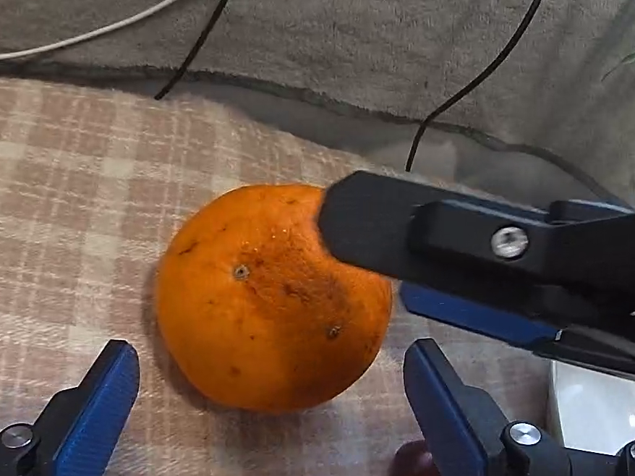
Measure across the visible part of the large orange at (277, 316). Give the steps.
Physical size ≈ 6.7 cm
Endpoints: (200, 210), (335, 395)
Apparent size = √((335 - 200)² + (395 - 210)²) = 229 px
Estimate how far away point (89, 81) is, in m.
0.210
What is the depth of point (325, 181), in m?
0.232
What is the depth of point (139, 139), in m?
0.191
